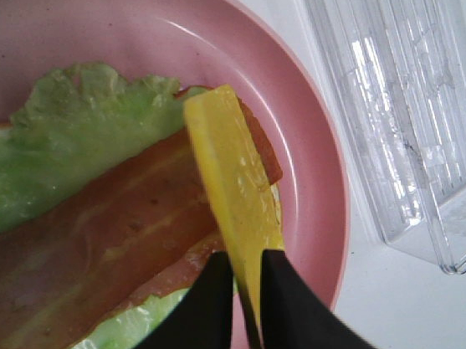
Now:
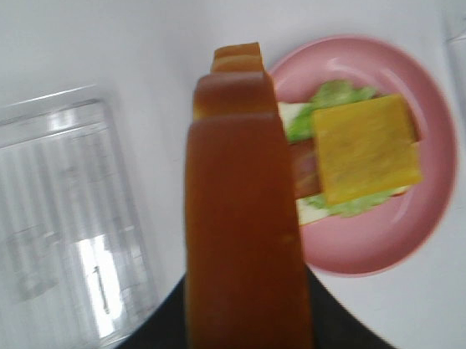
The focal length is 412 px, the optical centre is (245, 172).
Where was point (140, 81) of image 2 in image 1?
out of view
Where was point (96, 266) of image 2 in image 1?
out of view
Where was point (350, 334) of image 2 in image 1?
on the gripper
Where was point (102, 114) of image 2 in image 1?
out of view
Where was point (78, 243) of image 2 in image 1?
out of view
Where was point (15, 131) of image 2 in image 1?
out of view
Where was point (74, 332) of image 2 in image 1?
out of view
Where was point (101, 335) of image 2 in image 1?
out of view
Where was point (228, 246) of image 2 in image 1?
moved
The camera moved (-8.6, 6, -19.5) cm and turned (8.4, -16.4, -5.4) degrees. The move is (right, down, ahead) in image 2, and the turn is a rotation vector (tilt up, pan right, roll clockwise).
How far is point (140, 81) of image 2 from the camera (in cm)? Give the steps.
Match in image 1: out of view, so can't triangulate
Depth ≈ 35.1 cm
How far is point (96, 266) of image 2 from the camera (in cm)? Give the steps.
Match in image 1: out of view, so can't triangulate
Depth ≈ 33.3 cm
